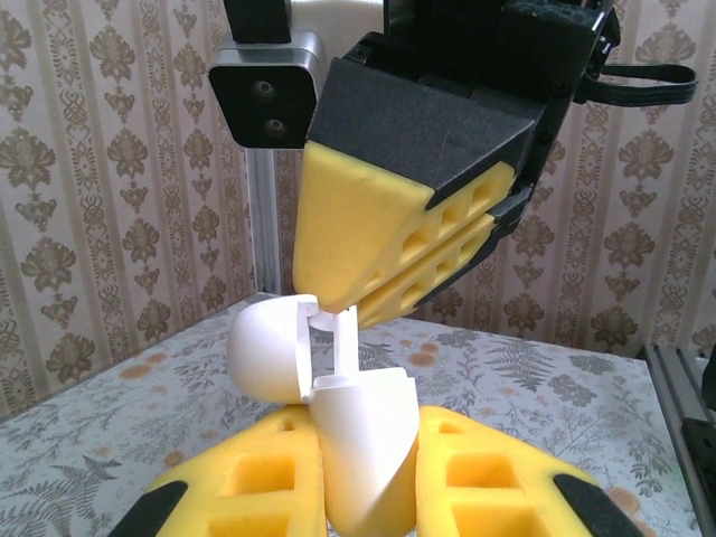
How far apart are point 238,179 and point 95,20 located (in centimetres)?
35.1

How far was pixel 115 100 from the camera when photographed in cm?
62.1

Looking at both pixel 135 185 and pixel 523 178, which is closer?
pixel 523 178

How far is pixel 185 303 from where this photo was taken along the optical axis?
0.79m

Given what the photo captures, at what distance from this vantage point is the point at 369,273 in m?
0.10

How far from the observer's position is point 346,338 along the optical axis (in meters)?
0.10

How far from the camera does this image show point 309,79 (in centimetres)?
16.0

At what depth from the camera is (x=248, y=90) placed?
0.17 meters

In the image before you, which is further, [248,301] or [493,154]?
[248,301]

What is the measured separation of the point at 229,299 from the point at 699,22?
0.88 m

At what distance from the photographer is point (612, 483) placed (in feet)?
1.36

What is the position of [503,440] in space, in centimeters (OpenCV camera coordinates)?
(2.4, 2.9, 7.3)

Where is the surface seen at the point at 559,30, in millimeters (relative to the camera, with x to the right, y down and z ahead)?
(48, -58, 104)

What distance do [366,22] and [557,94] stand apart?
7.5 cm

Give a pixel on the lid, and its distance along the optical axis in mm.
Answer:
(266, 348), 84 mm

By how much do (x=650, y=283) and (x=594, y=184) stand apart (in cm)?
17.6

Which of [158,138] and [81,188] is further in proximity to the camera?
[158,138]

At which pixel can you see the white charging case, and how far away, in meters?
(369, 442), 0.073 meters

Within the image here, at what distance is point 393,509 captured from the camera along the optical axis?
73 mm
